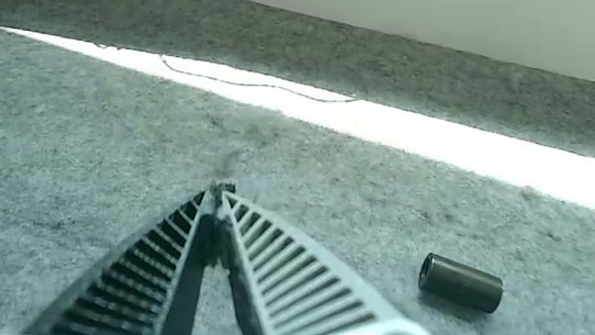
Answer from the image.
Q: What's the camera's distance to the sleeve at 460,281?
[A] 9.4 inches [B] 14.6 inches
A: A
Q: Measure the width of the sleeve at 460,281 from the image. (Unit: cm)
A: 1.9 centimeters.
